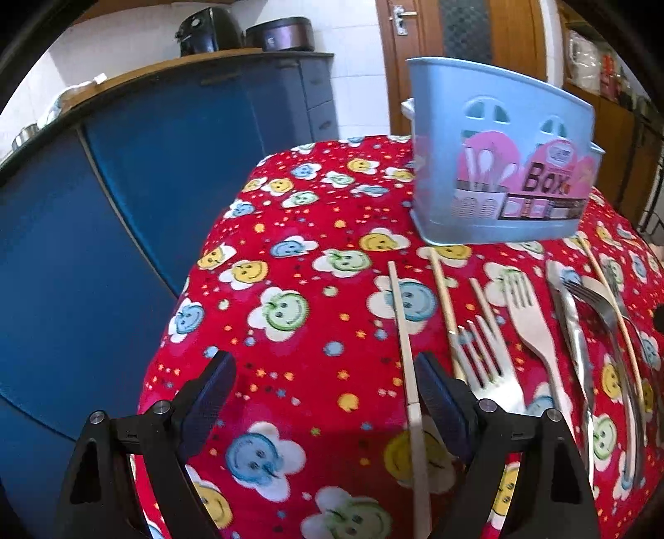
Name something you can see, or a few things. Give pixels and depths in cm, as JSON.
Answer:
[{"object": "red smiley-face tablecloth", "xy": [315, 353], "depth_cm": 13.3}, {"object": "blue utensil box", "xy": [489, 166], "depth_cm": 13.1}, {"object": "light wooden fork", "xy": [529, 319], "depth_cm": 11.8}, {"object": "metal fork", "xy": [487, 363], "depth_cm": 10.6}, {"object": "pale chopstick", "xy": [404, 332], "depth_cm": 13.0}]

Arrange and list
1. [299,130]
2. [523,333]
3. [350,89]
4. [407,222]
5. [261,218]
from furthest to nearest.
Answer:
[350,89]
[299,130]
[261,218]
[407,222]
[523,333]

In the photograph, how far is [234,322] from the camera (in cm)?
15.4

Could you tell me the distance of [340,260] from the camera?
0.178 meters

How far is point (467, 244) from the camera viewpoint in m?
0.180

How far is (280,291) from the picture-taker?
0.163 metres

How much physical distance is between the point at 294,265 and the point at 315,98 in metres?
1.097

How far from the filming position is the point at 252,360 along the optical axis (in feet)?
0.444

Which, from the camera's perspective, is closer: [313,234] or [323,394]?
[323,394]

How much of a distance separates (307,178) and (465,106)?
21.7 cm

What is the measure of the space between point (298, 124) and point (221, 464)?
1.014 metres

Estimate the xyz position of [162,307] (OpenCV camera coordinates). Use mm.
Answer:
(-332, 47, 442)

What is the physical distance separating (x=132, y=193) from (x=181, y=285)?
0.743 ft

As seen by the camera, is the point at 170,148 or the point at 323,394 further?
the point at 170,148

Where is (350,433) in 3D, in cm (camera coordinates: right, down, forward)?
(1.1, 6.8, 10.2)

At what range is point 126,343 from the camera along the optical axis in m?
0.356

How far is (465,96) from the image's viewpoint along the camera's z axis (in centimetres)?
10.2

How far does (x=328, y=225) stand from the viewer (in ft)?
0.739
